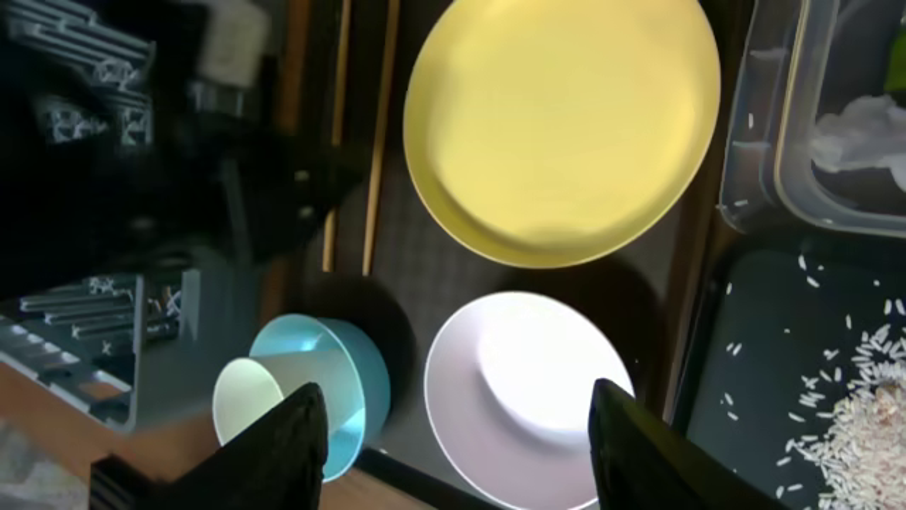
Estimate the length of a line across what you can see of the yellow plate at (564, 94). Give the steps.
Actual span ≈ 18.2 cm
Edges: (404, 133), (711, 133)
Apparent span = 711 - 404 = 307 px
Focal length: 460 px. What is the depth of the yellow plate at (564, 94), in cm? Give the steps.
Distance from the camera = focal length × actual span / apparent span = 460 × 18.2 / 307 = 27.3 cm
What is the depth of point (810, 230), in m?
0.22
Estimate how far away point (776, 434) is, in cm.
22.9
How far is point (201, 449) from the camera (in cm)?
46.6
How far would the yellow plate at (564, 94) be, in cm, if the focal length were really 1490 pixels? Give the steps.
Distance from the camera = focal length × actual span / apparent span = 1490 × 18.2 / 307 = 88.3 cm
